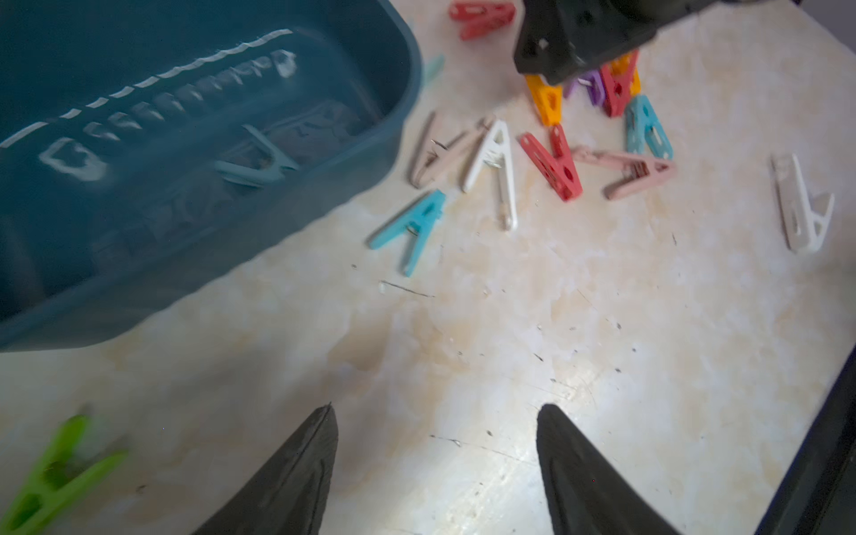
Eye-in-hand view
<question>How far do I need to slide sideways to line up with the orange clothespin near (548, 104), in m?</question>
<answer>right 0.092 m</answer>
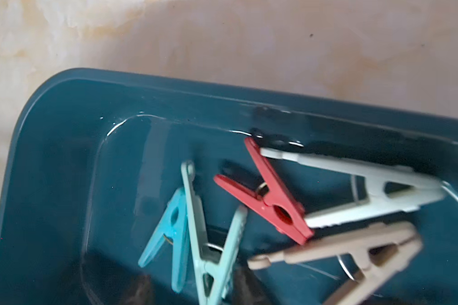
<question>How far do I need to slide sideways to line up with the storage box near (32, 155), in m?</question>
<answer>left 0.098 m</answer>
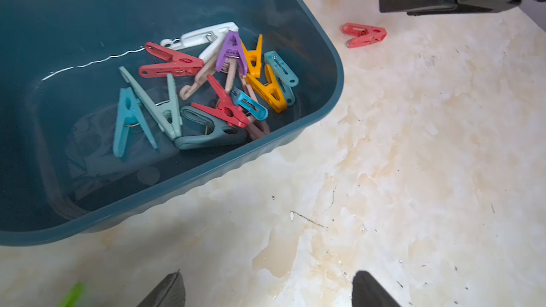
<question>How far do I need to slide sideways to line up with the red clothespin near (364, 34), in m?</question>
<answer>right 0.126 m</answer>
